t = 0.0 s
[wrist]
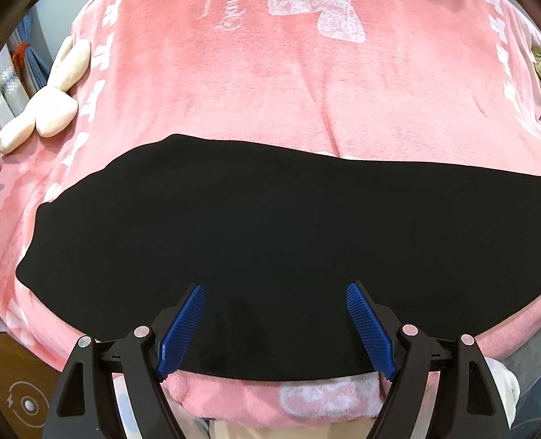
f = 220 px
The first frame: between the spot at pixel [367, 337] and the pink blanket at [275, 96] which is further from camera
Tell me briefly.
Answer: Probably the pink blanket at [275, 96].
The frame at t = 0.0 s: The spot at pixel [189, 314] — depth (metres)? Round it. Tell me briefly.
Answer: Looks like 0.09 metres.
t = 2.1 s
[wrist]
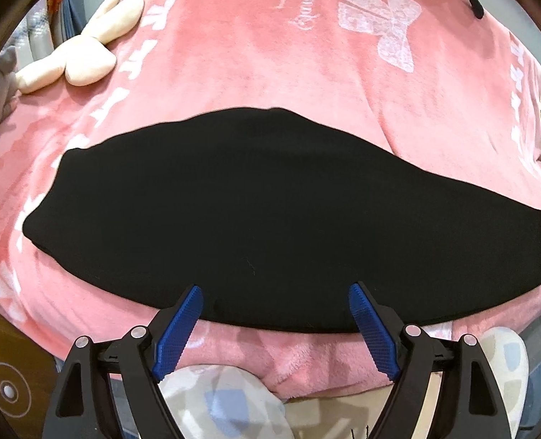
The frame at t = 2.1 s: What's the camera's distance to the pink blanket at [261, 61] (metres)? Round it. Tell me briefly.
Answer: Estimated at 0.35 metres.
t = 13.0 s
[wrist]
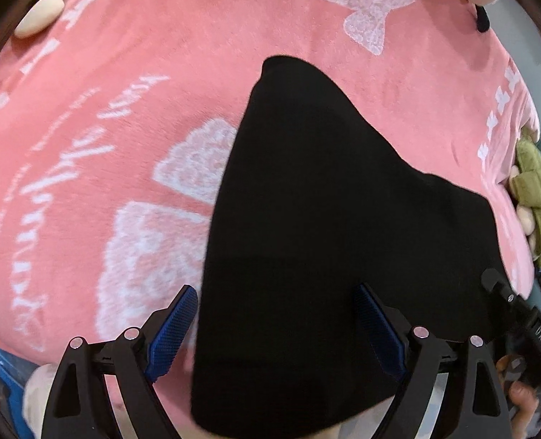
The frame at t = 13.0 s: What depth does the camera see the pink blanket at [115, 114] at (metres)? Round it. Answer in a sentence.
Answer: It's roughly 0.14 metres from the lens.
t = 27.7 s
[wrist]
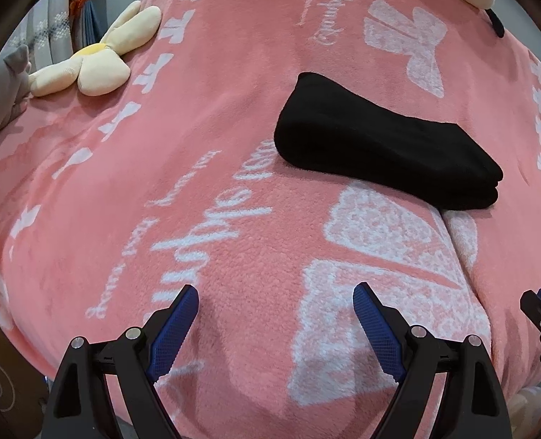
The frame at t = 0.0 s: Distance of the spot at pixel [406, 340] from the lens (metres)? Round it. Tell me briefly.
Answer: 0.06 metres from the camera.
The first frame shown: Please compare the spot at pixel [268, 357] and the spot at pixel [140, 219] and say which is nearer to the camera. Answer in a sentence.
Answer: That's the spot at pixel [268, 357].
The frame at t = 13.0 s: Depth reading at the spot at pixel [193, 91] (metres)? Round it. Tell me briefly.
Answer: Roughly 0.19 metres.
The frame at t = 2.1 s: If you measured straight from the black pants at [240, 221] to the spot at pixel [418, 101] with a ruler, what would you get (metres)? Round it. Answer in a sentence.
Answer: I'd say 0.47 metres.
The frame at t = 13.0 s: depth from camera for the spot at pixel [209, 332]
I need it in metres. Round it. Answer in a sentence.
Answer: The camera is 0.10 metres from the spot at pixel [209, 332].
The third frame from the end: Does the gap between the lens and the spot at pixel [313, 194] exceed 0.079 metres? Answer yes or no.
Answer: yes
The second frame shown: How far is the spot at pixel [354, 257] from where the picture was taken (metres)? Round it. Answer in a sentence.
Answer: That's 0.16 metres.
